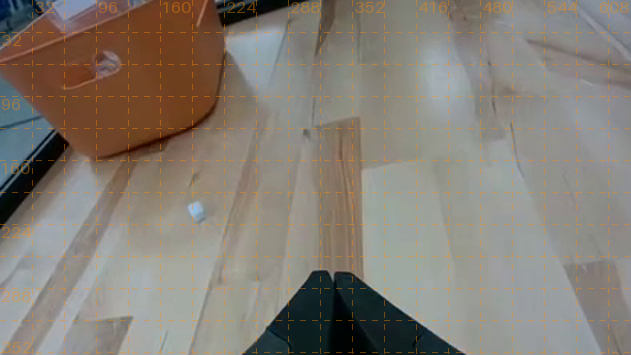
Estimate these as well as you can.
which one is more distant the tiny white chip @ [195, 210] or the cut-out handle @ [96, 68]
The cut-out handle
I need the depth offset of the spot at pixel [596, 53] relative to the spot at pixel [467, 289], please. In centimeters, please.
12.7 cm
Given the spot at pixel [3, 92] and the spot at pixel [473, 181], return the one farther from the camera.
The spot at pixel [3, 92]
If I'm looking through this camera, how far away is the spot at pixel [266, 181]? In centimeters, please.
33.6 cm
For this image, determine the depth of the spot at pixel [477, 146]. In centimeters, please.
30.0 cm
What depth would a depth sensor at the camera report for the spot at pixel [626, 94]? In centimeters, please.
29.8 cm
